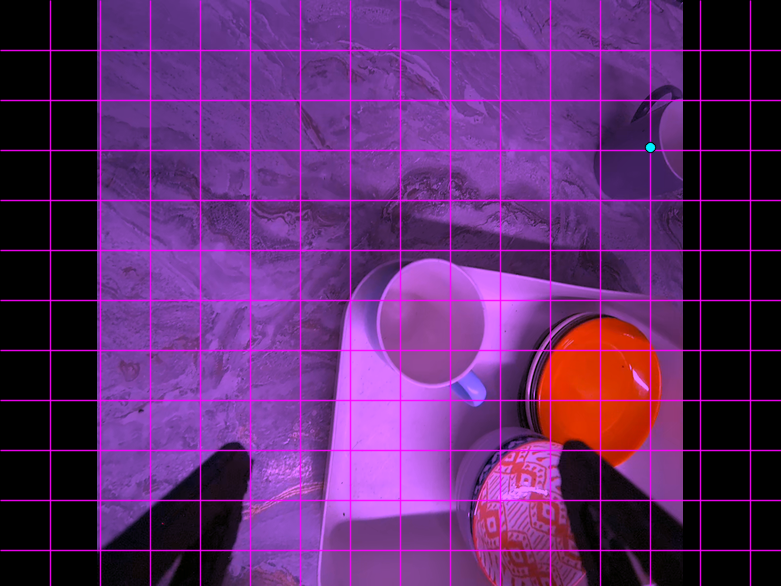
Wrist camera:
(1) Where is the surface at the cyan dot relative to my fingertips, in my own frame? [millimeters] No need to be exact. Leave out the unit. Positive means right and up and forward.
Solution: [266, 43, 306]
